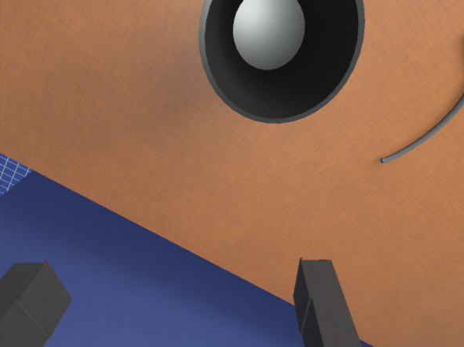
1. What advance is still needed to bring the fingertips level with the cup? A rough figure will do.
158 millimeters
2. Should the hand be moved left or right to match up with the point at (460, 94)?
right
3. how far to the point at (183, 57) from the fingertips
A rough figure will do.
171 millimeters
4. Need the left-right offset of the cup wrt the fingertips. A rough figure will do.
right: 54 millimeters
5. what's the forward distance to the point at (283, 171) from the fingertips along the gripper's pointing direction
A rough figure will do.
162 millimeters
